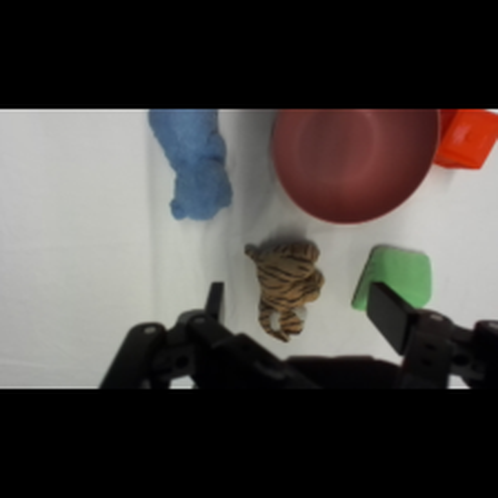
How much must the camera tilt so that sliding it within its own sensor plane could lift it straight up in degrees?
74
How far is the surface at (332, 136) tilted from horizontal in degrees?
2
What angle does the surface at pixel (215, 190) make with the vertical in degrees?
79
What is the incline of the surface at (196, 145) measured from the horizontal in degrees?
20
